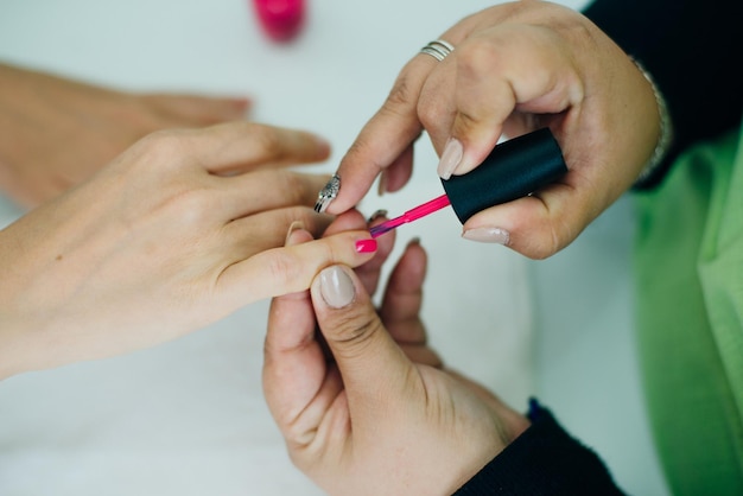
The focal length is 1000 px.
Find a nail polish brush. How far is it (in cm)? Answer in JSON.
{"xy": [495, 178], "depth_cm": 31.4}
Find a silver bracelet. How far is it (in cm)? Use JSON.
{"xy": [664, 129], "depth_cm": 40.3}
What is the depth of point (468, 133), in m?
0.305
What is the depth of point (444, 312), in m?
0.441
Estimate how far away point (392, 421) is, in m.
0.324
